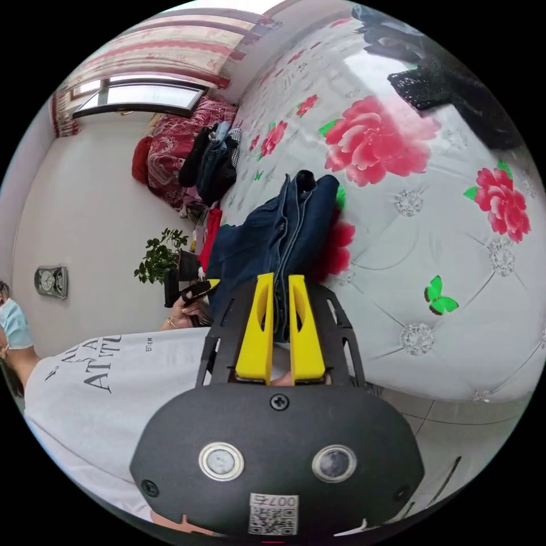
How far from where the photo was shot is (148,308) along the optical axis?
1.13 metres

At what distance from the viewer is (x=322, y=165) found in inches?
9.52

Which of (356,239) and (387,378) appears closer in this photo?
(387,378)

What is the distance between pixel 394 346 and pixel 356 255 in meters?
0.12

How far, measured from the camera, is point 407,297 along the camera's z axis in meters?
0.14

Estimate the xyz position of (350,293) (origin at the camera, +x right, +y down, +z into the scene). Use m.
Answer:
(0.099, 0.018, 0.197)

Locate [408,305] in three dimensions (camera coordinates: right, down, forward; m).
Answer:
(0.141, 0.027, 0.134)

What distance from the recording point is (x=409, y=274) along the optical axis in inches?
5.32

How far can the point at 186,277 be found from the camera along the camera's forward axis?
99.6 centimetres

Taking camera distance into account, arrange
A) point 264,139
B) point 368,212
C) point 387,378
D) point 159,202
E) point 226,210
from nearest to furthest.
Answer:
point 387,378 < point 368,212 < point 264,139 < point 226,210 < point 159,202

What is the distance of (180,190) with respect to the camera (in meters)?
1.25

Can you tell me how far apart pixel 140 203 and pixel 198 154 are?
3.621ft

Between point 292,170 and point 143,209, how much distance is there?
1.65 m

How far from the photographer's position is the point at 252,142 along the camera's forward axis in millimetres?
559

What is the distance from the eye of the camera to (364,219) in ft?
0.60

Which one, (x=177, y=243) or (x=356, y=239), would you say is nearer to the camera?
(x=356, y=239)

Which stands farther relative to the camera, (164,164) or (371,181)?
(164,164)

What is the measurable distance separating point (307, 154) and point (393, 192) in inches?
8.56

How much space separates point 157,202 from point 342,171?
1794 mm

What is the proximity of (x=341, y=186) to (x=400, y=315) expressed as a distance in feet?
0.65

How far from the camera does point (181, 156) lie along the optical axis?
2.930ft

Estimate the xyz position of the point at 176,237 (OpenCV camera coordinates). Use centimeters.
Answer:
(-69.4, -30.0, 98.4)

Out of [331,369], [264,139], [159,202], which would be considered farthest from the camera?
[159,202]
